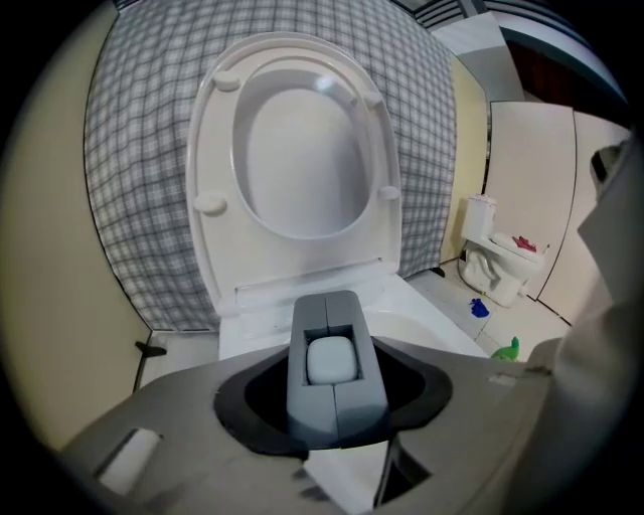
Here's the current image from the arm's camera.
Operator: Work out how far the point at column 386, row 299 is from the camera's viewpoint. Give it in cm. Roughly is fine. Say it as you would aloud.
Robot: twenty-seven centimetres
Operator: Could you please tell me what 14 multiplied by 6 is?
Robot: 14 multiplied by 6 is 84.
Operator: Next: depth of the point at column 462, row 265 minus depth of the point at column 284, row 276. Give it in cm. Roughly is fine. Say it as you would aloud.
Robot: seventy-nine centimetres
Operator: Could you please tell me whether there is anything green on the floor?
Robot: Yes, there is.
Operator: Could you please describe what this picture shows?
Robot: A wide-angle view from a grey gripper shows a white toilet with its seat raised in front of a grey checked backdrop, with another white toilet and a few small coloured items on the floor to the right.
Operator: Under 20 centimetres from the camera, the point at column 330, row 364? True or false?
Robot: true
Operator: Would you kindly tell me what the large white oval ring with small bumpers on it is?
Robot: It is a toilet seat in the raised position.
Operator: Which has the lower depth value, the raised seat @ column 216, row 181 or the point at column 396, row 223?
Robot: the raised seat @ column 216, row 181
